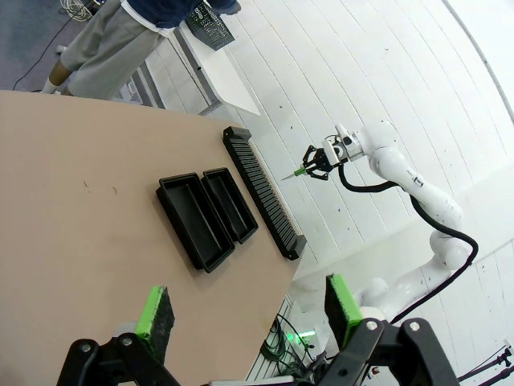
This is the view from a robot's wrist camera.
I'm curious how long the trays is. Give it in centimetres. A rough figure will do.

My estimate is 19 cm.

